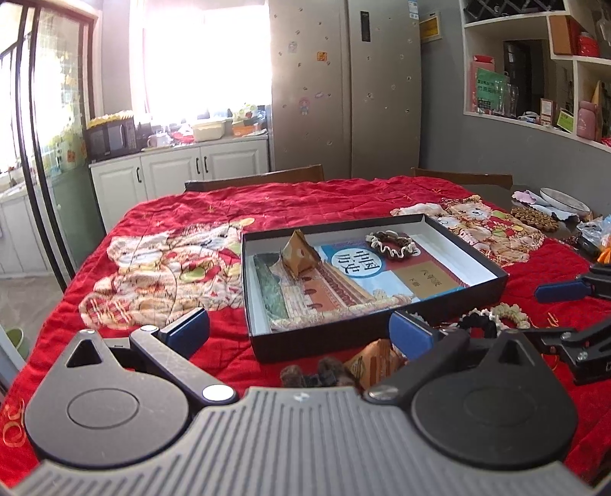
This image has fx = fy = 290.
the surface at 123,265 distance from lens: 41.3 centimetres.
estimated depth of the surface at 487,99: 105.9 centimetres.
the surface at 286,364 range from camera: 25.4 centimetres.
